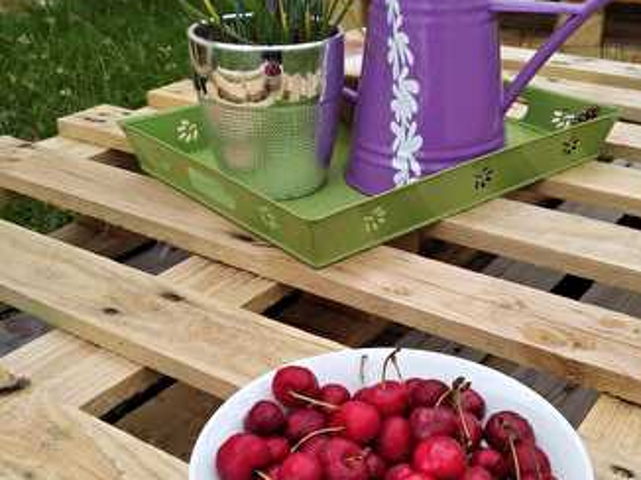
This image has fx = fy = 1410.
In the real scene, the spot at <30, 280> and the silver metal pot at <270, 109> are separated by 20.6 cm, point to point.
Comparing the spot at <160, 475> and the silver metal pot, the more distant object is the silver metal pot.
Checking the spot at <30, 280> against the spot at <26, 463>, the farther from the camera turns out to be the spot at <30, 280>.
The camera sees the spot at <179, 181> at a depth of 109.8 cm.
